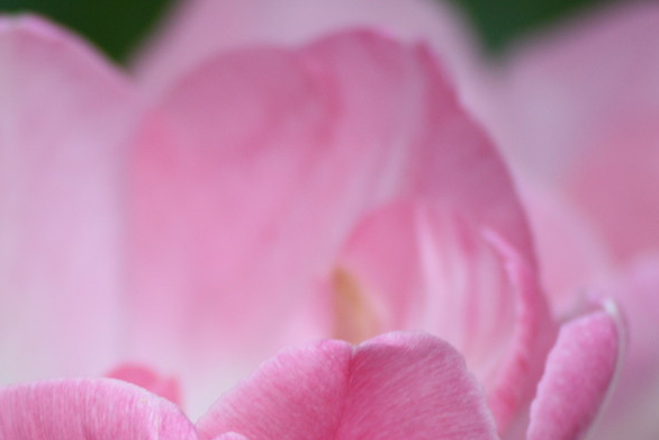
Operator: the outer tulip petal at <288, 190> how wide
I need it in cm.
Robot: 3.1 centimetres
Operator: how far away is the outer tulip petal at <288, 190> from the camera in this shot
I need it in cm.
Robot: 18.1 centimetres
